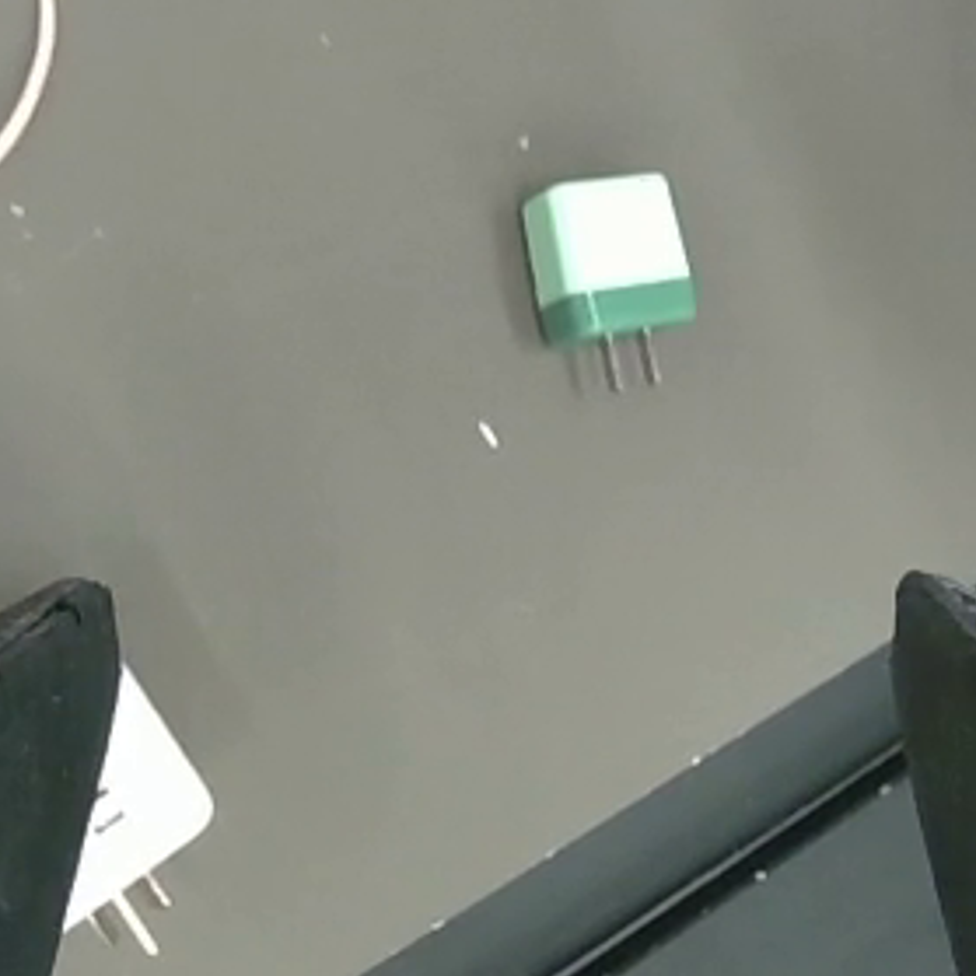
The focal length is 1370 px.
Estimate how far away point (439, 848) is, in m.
0.39
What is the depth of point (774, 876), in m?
0.42
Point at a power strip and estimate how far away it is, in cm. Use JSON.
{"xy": [159, 806], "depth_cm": 30.4}
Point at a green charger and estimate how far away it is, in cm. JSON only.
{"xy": [606, 257], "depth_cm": 39.2}
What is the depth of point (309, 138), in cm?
38.9
